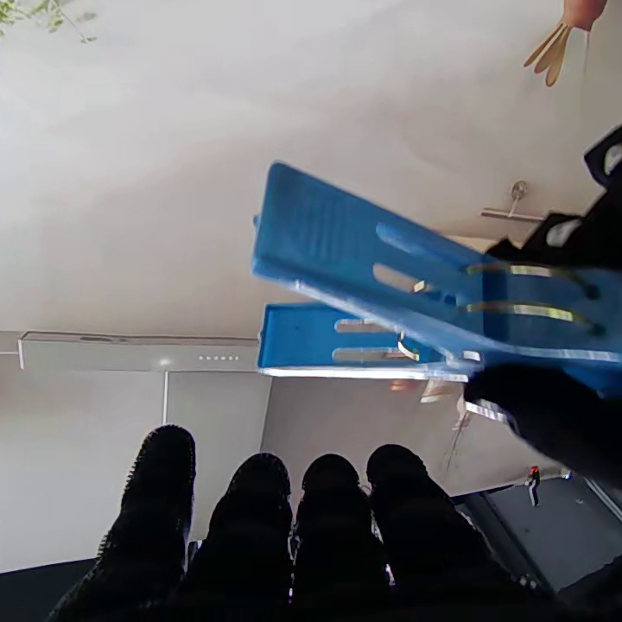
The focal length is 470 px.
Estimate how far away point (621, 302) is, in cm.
14.4
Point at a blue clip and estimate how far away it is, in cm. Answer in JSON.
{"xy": [589, 320], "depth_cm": 14.0}
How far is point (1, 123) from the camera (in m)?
0.50
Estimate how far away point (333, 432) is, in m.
0.89
